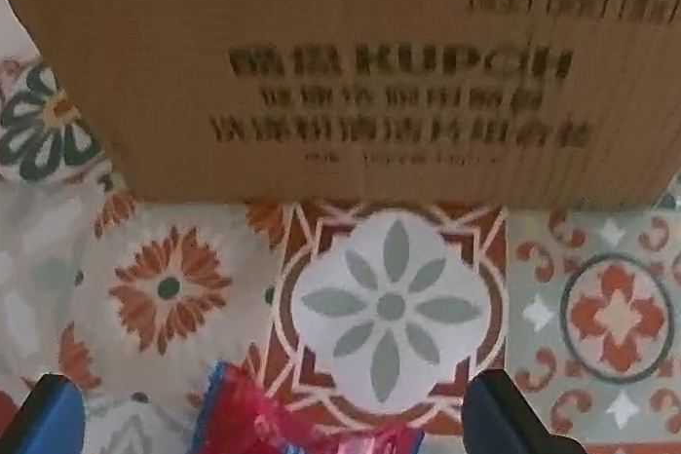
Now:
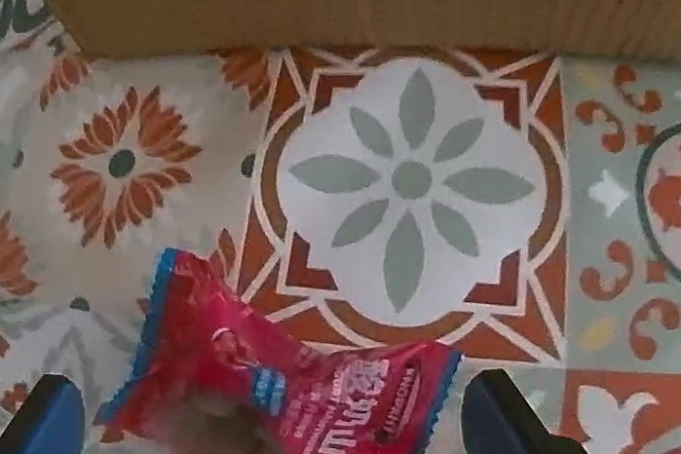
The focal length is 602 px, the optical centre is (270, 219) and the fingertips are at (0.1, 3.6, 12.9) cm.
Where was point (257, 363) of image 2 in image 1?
[284, 440]
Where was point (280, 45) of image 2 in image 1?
[292, 198]
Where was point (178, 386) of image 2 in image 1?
out of view
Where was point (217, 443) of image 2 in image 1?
out of view
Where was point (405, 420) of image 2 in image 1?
out of view
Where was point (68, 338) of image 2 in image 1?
[130, 423]
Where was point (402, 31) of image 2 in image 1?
[386, 190]
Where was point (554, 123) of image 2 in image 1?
[499, 260]
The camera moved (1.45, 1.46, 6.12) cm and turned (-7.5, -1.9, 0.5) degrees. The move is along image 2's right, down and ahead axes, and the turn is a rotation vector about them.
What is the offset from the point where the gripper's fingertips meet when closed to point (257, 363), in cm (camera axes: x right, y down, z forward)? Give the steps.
Match in image 1: (284, 440)
Lens distortion: small
Without the rotation = (284, 440) rotated by (7.5, 1.9, -0.5) degrees = (305, 354)
Parallax in x = 305 - 257 = 48 px
Pixels from centre = 305 - 270 = 35 px
Depth = (focal length · move right - pixels from centre · move ahead) / parallax = (602 · 1.45 - 35 · 6.12) / 48 = (872.9 - 214.2) / 48 = 658.7 / 48 = 13.7 cm
Right of the camera = (x - centre x) · depth / focal length = (257 - 270) · 13.7 / 602 = -0.3 cm
Down from the camera = (y - centre y) · depth / focal length = (363 - 219) · 13.7 / 602 = 3.3 cm
Offset = (right, down, depth) - fingertips = (-0.3, 3.3, 13.7) - (0.1, 3.6, 12.9) = (-0.4, -0.3, 0.8) cm
Between the fingers? maybe
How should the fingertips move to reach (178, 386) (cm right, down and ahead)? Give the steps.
Match in image 1: out of view, so can't triangulate
Depth by eye ≈ 13.7 cm
Right of the camera = (x - centre x) · depth / focal length = (178 - 270) · 13.7 / 602 = -2.1 cm
Down from the camera = (y - centre y) · depth / focal length = (386 - 219) · 13.7 / 602 = 3.8 cm
Offset = (right, down, depth) - fingertips = (-2.1, 3.8, 13.7) - (0.1, 3.6, 12.9) = (-2.2, 0.2, 0.8) cm
Between the fingers? maybe
